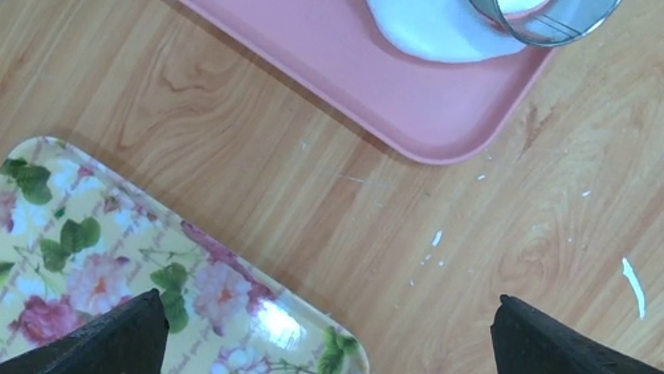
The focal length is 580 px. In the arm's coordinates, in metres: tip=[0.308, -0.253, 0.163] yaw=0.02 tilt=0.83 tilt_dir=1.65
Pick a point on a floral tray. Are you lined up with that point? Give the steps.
Floral tray: pixel (72, 240)
Going straight down, the gripper lands at: (346, 254)
Error right in the picture ≈ -0.144 m
Error up in the picture ≈ 0.005 m
Picture right, in the arm's axes = (cos(yaw), sin(yaw)) = (cos(0.02), sin(0.02)) = (1.000, 0.020)
Picture up, in the arm's axes = (-sin(yaw), cos(yaw)) = (-0.020, 1.000)
Move = error right · picture right + error up · picture up = -0.144 · (1.000, 0.020) + 0.005 · (-0.020, 1.000) = (-0.144, 0.002) m
Goal = tip + move = (0.308, -0.253) + (-0.144, 0.002) = (0.164, -0.251) m
Length of the move = √((-0.144)² + 0.002²) = 0.144 m
Lined up (within 0.02 m)? 0.144 ≥ 0.02, so no
